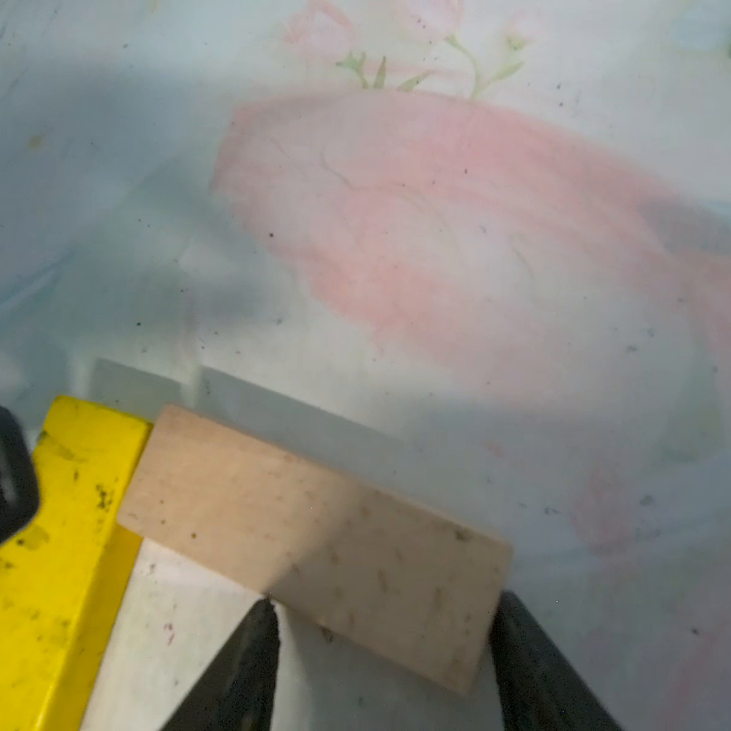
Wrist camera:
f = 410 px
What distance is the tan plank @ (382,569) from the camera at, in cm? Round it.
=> 9cm
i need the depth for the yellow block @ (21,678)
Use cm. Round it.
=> 10cm
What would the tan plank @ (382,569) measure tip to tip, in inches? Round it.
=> 3in
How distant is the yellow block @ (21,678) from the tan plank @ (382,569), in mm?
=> 89mm
